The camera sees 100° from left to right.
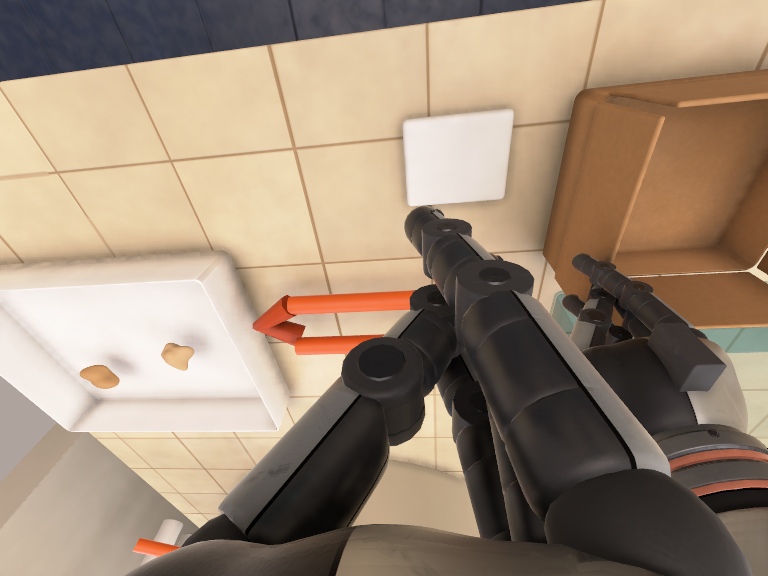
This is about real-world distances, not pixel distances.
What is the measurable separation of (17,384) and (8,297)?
0.521 ft

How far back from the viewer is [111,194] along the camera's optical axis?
43.2 cm

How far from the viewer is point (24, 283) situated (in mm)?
447

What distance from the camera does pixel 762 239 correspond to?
1.191 ft

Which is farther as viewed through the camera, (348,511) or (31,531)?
(31,531)

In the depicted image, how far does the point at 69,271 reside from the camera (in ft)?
1.520

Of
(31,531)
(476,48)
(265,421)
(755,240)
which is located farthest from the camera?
(31,531)

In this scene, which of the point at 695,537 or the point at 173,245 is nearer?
the point at 695,537

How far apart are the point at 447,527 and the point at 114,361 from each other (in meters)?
0.784

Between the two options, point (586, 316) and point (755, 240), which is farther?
point (755, 240)

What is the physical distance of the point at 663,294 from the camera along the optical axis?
0.361 meters

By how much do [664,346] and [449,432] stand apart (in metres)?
0.620

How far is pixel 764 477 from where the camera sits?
0.442 ft

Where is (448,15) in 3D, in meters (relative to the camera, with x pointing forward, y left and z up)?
(0.952, -0.191, 0.806)

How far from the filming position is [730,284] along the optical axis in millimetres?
363

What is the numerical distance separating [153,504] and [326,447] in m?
1.839

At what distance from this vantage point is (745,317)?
0.321 meters

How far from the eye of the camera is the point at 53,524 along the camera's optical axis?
3.267ft

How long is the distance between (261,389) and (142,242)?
29.1 centimetres

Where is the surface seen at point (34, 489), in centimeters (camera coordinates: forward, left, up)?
(95.3, 103.5, -59.7)

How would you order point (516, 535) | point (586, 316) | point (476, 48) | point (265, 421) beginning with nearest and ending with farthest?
point (516, 535)
point (586, 316)
point (476, 48)
point (265, 421)

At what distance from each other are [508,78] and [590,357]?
291 millimetres

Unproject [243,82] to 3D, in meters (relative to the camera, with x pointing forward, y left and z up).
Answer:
(0.347, 0.152, 0.222)
